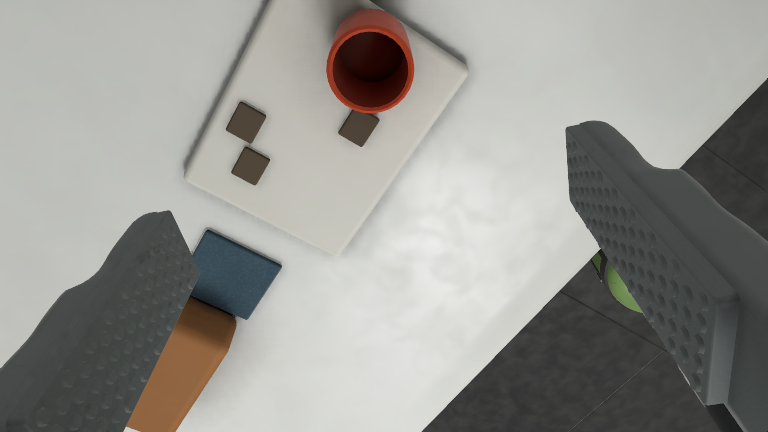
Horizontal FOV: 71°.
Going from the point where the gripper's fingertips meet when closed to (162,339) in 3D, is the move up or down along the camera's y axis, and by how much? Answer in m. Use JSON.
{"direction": "down", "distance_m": 0.032}

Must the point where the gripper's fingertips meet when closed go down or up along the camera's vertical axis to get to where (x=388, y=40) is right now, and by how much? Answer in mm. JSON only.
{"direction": "up", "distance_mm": 97}

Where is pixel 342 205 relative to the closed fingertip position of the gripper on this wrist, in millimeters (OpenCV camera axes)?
(-24, -4, 219)

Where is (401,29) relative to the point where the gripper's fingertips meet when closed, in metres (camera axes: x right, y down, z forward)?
(0.013, -0.096, 0.142)

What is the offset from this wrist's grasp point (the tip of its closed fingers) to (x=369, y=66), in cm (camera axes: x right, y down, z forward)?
(-0.5, -8.4, 17.0)

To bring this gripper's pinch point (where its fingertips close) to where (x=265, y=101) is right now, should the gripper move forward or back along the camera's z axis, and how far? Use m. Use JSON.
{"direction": "forward", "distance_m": 0.183}

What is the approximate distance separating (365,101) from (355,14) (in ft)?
0.165

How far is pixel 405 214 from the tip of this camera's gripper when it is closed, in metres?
0.235

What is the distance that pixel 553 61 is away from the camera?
12.95 inches

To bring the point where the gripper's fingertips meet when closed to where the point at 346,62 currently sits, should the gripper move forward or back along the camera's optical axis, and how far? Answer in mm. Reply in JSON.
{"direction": "forward", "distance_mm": 169}

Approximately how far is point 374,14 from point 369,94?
0.042 meters

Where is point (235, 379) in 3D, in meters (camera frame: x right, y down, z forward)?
(-0.125, 0.138, 0.457)

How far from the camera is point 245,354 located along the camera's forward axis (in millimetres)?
443

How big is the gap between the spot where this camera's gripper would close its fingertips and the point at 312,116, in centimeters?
20.1

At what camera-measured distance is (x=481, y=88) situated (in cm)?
33.7

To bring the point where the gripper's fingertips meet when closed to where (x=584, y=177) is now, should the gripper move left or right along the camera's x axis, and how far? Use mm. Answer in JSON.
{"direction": "right", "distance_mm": 50}

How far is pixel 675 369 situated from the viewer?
1.625m

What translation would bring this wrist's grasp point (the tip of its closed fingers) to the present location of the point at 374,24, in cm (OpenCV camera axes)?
(-0.1, -9.0, 11.6)

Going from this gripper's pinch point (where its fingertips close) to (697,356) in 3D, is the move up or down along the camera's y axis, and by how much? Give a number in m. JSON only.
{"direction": "down", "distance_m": 0.025}

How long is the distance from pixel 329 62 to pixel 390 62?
5.8 cm
